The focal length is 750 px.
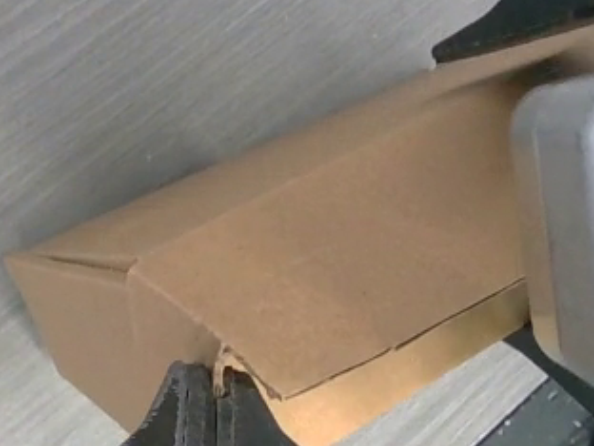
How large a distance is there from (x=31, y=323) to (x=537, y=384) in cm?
30.6

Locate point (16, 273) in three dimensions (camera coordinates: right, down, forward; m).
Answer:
(-0.125, 0.022, 0.323)

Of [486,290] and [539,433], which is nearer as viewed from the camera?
[486,290]

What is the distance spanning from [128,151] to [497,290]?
240 millimetres

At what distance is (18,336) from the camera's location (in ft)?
1.154

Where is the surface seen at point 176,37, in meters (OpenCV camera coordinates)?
(-0.062, -0.094, 0.386)

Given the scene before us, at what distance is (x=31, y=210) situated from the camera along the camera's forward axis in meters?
0.356

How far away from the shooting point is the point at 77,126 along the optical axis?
36.6 centimetres

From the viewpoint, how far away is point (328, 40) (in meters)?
0.419

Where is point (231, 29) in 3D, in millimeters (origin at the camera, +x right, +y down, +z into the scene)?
(-35, -100, 398)

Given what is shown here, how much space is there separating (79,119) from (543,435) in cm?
33.5

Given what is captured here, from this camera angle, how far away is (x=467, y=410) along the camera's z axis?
1.474 ft

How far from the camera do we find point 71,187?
36.4 centimetres

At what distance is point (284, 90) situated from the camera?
408 millimetres

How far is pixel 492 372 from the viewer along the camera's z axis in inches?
17.95

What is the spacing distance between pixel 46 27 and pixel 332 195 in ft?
0.743

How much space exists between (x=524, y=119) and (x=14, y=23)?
12.14 inches

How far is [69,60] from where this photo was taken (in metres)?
0.365

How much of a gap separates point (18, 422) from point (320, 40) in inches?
10.02
